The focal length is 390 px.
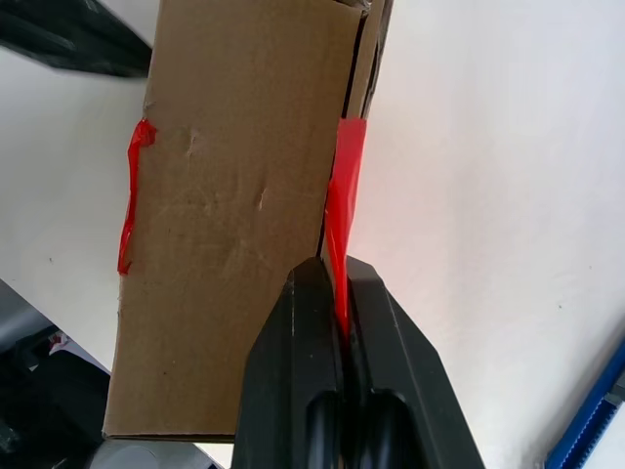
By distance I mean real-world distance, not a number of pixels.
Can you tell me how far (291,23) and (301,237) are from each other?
6.3 cm

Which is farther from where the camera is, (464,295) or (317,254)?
(464,295)

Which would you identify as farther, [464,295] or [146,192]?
[464,295]

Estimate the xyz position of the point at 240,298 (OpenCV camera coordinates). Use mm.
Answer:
(-18, 19, 108)

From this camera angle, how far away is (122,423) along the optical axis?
0.099 metres

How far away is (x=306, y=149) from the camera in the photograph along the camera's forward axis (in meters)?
0.112

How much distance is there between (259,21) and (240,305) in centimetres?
8.3

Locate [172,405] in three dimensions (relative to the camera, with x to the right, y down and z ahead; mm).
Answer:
(-35, 46, 101)

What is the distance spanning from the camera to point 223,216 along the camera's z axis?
0.360 ft

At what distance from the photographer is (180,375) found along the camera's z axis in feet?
0.339

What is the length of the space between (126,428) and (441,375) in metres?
0.083

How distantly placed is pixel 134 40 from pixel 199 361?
4.80 inches

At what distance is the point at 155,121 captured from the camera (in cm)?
11.1

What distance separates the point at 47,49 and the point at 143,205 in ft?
0.263

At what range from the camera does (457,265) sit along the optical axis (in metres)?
0.210

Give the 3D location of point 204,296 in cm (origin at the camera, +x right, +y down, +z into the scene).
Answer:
(-2.8, 1.8, 10.7)

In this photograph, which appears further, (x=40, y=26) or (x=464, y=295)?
(x=464, y=295)

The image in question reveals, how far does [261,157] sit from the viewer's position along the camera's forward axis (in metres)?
0.111

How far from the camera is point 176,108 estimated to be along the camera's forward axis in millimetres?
111

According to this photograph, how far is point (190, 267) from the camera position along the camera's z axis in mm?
108
